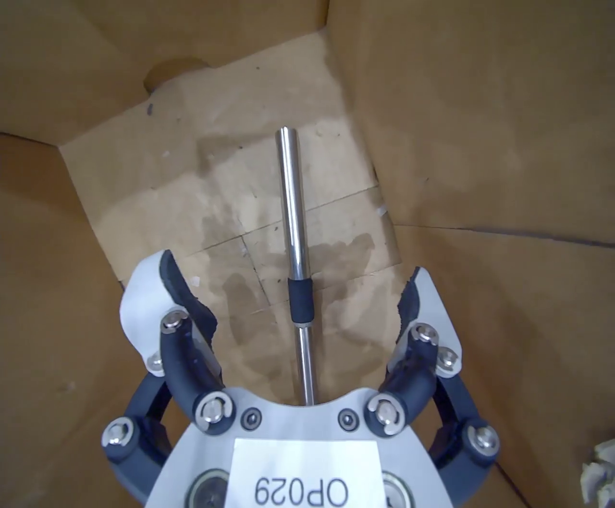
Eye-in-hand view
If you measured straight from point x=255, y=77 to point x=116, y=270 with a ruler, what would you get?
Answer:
22.7 in
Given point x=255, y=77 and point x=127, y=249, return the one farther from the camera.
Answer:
Point x=127, y=249 is farther.
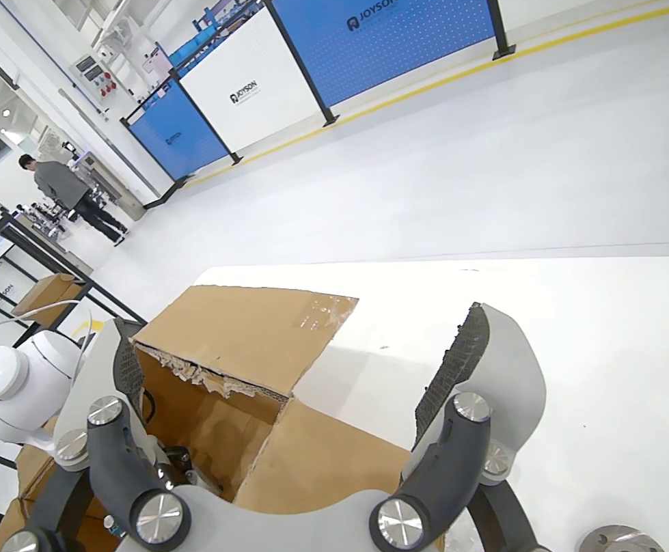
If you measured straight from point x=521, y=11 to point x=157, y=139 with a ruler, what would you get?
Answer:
152.3 in
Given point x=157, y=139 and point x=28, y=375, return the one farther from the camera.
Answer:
Point x=157, y=139 is farther.
